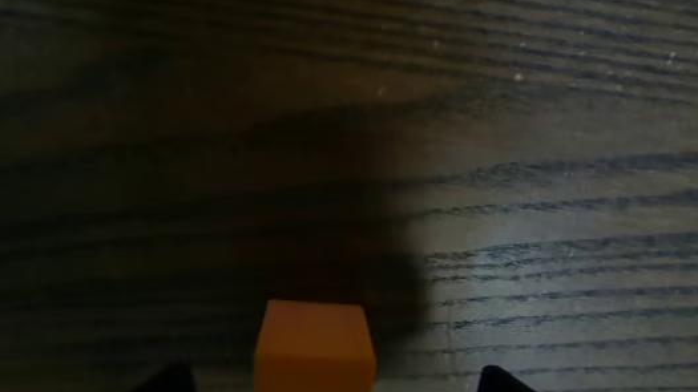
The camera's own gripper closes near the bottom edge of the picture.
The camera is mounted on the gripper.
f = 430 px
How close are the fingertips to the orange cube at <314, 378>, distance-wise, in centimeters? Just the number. 1
